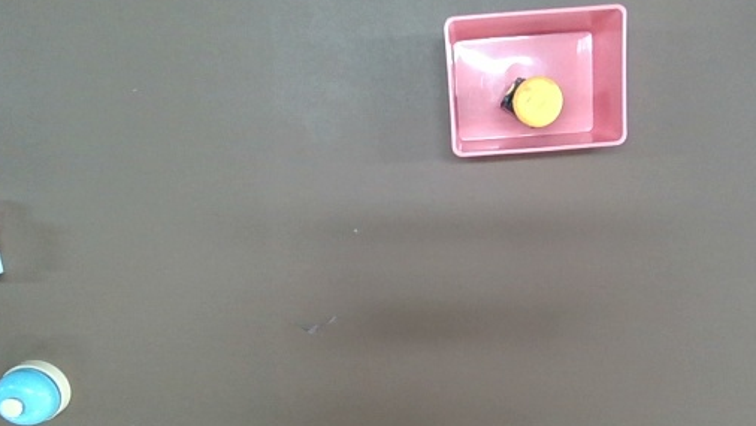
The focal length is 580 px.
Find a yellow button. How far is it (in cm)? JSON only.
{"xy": [538, 99], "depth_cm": 45.4}
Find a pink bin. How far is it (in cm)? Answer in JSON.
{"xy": [574, 47], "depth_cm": 52.1}
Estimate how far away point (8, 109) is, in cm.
52.5
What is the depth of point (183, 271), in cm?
56.5
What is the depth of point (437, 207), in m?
0.555
